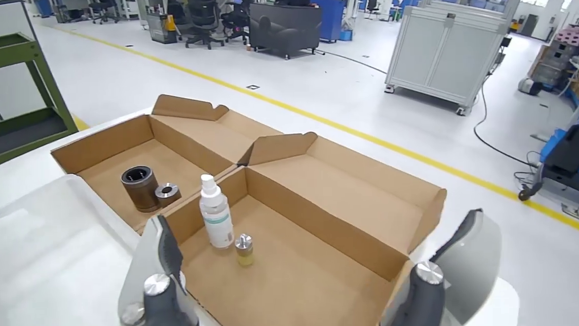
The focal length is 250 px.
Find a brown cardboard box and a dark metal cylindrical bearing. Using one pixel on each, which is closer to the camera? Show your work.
Brown cardboard box: at (187, 138), depth: about 51.7 cm
Dark metal cylindrical bearing: at (139, 181), depth: about 39.3 cm
Depths: 39.3 < 51.7
Answer: dark metal cylindrical bearing
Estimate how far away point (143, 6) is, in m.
3.904
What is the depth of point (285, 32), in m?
3.114
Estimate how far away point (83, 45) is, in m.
3.309
